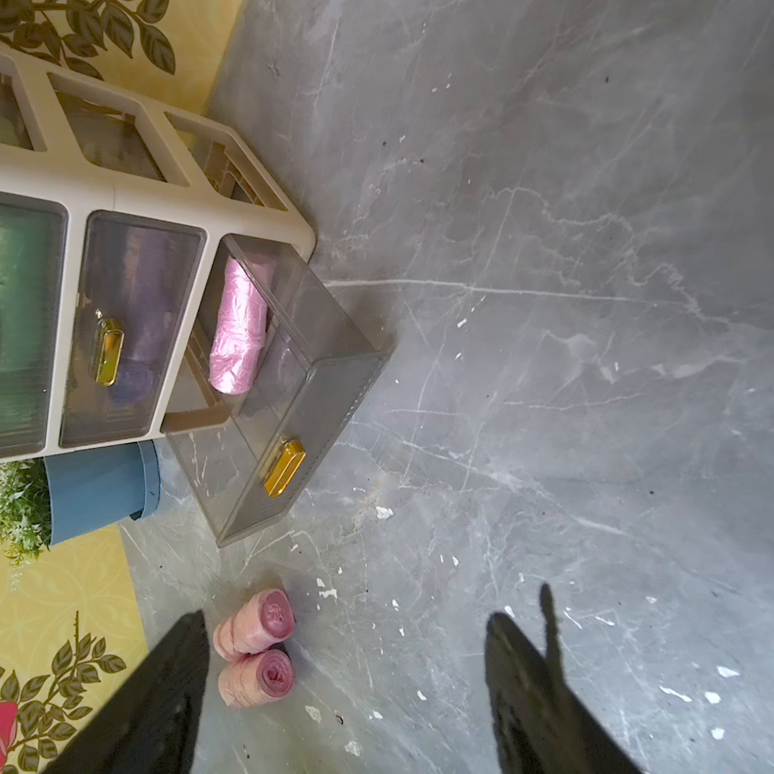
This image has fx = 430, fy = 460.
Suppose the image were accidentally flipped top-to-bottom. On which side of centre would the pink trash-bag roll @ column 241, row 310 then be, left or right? Left.
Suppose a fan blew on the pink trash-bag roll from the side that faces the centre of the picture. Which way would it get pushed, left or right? Left.
